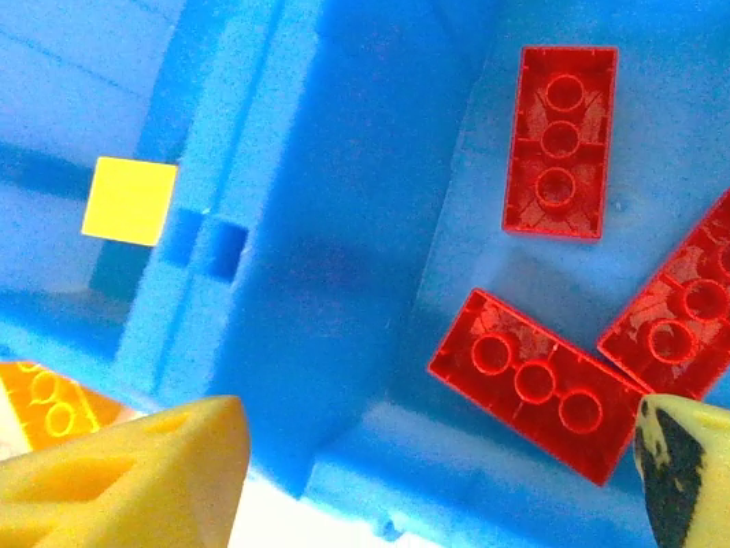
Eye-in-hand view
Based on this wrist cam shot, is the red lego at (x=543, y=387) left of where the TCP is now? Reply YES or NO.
NO
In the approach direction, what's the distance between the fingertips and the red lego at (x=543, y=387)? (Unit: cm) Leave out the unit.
6.1
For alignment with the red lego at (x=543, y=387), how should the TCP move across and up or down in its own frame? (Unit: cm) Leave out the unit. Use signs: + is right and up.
[3.3, -4.9]
